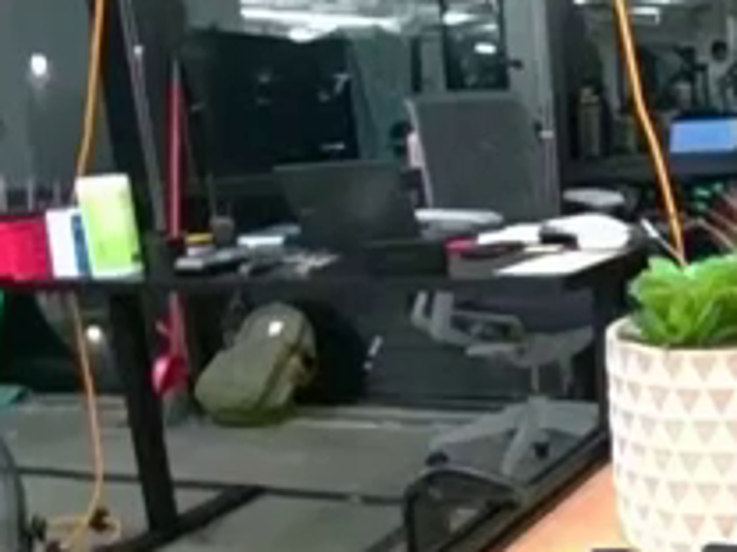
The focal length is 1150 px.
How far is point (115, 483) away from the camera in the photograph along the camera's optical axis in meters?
3.391

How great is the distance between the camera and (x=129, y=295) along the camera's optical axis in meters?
2.511

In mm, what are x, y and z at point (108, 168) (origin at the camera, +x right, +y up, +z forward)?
(-795, 328, 3854)

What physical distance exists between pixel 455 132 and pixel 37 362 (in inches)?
65.55

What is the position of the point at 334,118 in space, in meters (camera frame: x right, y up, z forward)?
(-0.088, 0.490, 3.764)

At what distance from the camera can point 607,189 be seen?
3483mm

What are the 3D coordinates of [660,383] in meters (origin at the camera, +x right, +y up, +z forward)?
(0.156, -0.057, 0.595)

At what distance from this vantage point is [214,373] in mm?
3697

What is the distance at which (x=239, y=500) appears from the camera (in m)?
3.133

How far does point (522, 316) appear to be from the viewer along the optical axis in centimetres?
248.2

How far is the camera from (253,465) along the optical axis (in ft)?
11.079

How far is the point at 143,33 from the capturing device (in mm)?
3811

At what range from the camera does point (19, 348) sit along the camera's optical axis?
396.1 cm

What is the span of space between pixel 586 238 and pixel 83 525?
153.8cm

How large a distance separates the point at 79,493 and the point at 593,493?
2.747m
